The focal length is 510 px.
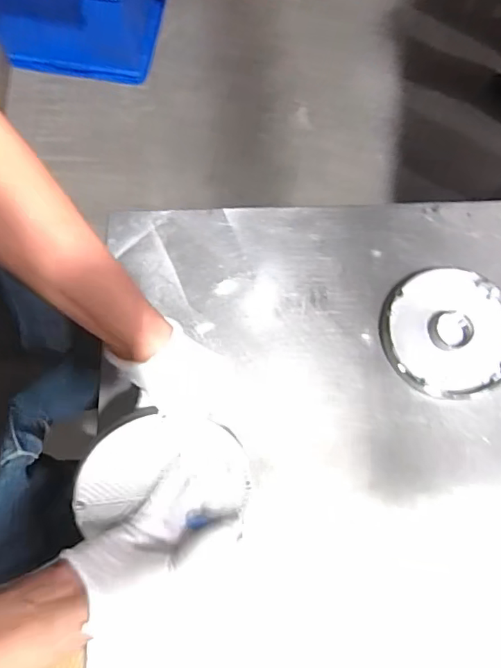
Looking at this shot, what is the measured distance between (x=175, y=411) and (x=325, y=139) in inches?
54.13

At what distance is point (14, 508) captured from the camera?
0.46 m

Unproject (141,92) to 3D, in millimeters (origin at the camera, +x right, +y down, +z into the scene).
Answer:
(-318, -707, 1506)

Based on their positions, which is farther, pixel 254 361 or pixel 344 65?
pixel 344 65

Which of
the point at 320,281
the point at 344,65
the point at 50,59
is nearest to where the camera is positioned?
the point at 320,281

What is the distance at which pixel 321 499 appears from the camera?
51.0cm

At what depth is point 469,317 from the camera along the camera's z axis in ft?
1.82

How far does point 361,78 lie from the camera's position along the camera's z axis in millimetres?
1621

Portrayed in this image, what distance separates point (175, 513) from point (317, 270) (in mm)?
305

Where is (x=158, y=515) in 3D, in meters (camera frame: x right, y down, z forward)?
(-0.072, 0.142, 0.402)

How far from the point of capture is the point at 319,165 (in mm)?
1561

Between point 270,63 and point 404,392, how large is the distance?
54.86 inches

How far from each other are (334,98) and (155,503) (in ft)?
4.95

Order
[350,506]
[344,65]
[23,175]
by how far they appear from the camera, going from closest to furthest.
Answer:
1. [23,175]
2. [350,506]
3. [344,65]

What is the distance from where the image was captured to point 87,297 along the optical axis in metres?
0.34

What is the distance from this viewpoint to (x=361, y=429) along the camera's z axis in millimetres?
534

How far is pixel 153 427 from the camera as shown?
1.302ft

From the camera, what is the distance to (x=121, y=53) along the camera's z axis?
4.812ft

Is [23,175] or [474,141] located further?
[474,141]

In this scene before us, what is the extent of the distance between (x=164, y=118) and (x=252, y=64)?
33.7cm

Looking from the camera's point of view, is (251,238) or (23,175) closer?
(23,175)

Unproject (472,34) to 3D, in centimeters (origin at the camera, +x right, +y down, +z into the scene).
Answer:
(71.4, -96.5, 166.7)

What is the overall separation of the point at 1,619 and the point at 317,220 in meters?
0.47
